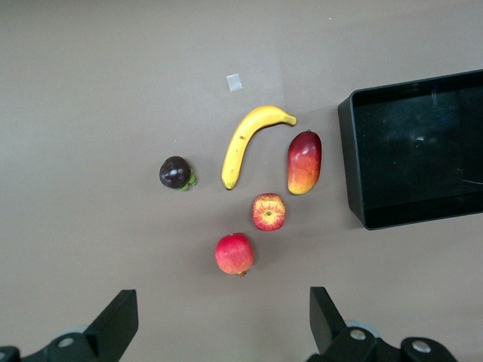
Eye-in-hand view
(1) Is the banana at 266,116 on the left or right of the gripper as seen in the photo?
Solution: Right
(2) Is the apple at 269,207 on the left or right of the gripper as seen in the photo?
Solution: Right
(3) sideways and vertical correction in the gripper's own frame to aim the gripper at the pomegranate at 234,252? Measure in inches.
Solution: Left: 0.3 in, down: 3.9 in
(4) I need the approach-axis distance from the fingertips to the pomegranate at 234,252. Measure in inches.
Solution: 15.0 in
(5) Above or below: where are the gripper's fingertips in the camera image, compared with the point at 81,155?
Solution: Below
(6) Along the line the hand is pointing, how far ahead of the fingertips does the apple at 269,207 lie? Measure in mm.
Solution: 386 mm
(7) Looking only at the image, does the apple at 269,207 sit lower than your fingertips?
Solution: No
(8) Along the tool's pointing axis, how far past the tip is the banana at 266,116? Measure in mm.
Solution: 394 mm
